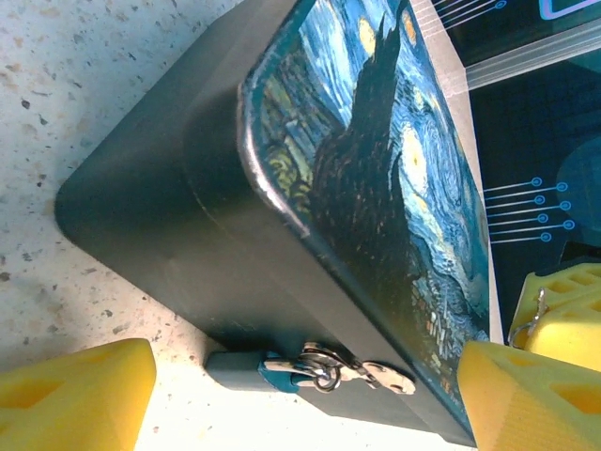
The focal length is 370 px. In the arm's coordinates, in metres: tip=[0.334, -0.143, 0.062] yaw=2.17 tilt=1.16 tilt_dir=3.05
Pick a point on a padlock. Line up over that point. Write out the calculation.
Padlock: at (246, 369)
Where the gripper would land: (176, 354)
Error right in the picture ≈ 0.014 m
Error up in the picture ≈ -0.005 m
Picture right, in the arm's axes = (cos(yaw), sin(yaw)) = (cos(2.17), sin(2.17)) = (-0.564, 0.826)
Picture up, in the arm's axes = (-sin(yaw), cos(yaw)) = (-0.826, -0.564)
Move = error right · picture right + error up · picture up = 0.014 · (-0.564, 0.826) + (-0.005) · (-0.826, -0.564) = (-0.004, 0.014) m
Goal = tip + move = (0.334, -0.143) + (-0.004, 0.014) = (0.330, -0.129) m
Length of the move = √((-0.004)² + 0.014²) = 0.015 m
Lined up already (within 0.02 m)? 0.015 < 0.02, so yes
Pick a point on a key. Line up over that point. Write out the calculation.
Key: at (539, 303)
Where the gripper would land: (176, 354)
Error right in the picture ≈ 0.093 m
Error up in the picture ≈ 0.019 m
Picture right, in the arm's axes = (cos(yaw), sin(yaw)) = (cos(2.17), sin(2.17)) = (-0.564, 0.826)
Picture up, in the arm's axes = (-sin(yaw), cos(yaw)) = (-0.826, -0.564)
Move = error right · picture right + error up · picture up = 0.093 · (-0.564, 0.826) + 0.019 · (-0.826, -0.564) = (-0.068, 0.066) m
Goal = tip + move = (0.334, -0.143) + (-0.068, 0.066) = (0.266, -0.077) m
Length of the move = √((-0.068)² + 0.066²) = 0.095 m
Lined up already (within 0.02 m)? 0.095 ≥ 0.02, so no
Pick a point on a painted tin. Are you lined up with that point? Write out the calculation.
Painted tin: at (376, 188)
Where the gripper would land: (176, 354)
Error right in the picture ≈ -0.003 m
Error up in the picture ≈ 0.041 m
Picture right, in the arm's axes = (cos(yaw), sin(yaw)) = (cos(2.17), sin(2.17)) = (-0.564, 0.826)
Picture up, in the arm's axes = (-sin(yaw), cos(yaw)) = (-0.826, -0.564)
Move = error right · picture right + error up · picture up = -0.003 · (-0.564, 0.826) + 0.041 · (-0.826, -0.564) = (-0.032, -0.026) m
Goal = tip + move = (0.334, -0.143) + (-0.032, -0.026) = (0.302, -0.169) m
Length of the move = √((-0.032)² + (-0.026)²) = 0.041 m
Lined up (within 0.02 m)? 0.041 ≥ 0.02, so no
